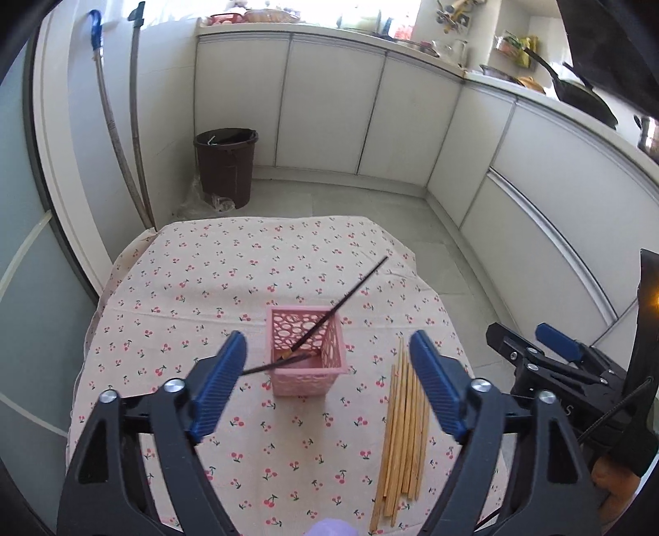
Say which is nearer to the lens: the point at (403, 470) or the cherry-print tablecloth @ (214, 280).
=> Looking at the point at (403, 470) and the cherry-print tablecloth @ (214, 280), the camera sits closer to the point at (403, 470).
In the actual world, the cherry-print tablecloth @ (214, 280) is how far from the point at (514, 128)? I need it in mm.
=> From the cherry-print tablecloth @ (214, 280) to the point at (514, 128) it is 1022 mm.
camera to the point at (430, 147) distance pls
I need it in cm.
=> From the viewpoint of this photo, the point at (430, 147) is 109.8 cm away.
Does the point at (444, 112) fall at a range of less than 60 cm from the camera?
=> no
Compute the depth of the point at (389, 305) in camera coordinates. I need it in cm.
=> The depth of the point at (389, 305) is 41.4 cm.
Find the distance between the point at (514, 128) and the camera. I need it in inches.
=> Looking through the camera, the point at (514, 128) is about 24.4 in away.
